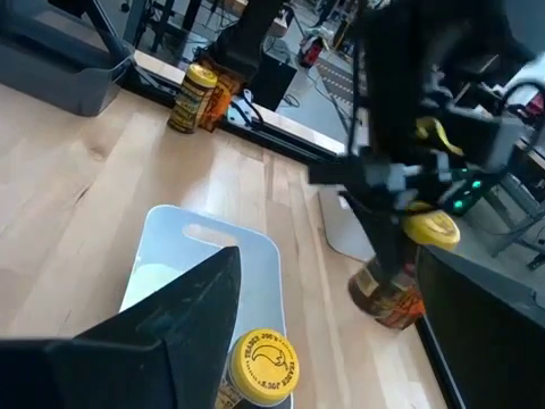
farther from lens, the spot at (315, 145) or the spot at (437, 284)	the spot at (315, 145)
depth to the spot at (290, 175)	70.3 cm
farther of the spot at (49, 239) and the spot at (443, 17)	the spot at (49, 239)
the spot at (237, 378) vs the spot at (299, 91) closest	the spot at (237, 378)
